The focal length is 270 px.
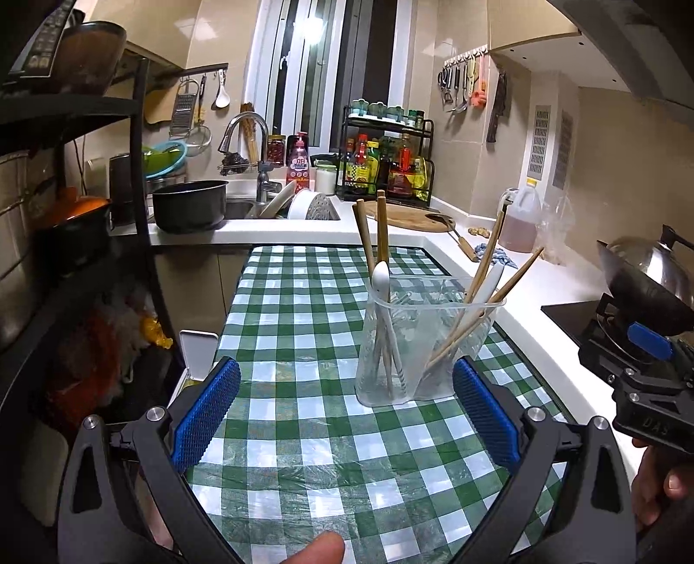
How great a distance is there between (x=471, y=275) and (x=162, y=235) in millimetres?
790

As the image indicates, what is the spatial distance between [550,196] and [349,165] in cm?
79.8

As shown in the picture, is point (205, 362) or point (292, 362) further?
point (205, 362)

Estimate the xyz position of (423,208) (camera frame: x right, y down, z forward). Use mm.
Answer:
(314, -309, 1050)

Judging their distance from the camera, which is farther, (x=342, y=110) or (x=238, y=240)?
(x=342, y=110)

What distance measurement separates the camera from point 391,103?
1.101 meters

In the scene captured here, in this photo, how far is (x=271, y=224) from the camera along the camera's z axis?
707mm

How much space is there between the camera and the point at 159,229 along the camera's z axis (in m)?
0.604

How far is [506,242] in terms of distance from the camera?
76.0 cm

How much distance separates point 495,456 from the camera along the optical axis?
6.2 cm

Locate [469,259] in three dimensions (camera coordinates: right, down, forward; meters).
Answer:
(0.305, -0.057, 0.620)

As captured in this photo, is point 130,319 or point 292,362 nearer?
point 292,362

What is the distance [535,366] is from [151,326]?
3.210 feet

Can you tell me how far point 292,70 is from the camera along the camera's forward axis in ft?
3.186

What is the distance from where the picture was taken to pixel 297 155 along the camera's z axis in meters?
1.039

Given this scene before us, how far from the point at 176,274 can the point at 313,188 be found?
73.0 cm

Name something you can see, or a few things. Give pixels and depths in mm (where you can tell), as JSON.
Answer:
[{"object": "green checked tablecloth", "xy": [304, 434], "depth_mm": 253}, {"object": "clear plastic utensil holder", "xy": [423, 347]}, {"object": "black rack", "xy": [137, 172], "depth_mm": 482}]

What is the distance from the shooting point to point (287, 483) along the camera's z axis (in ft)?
0.650
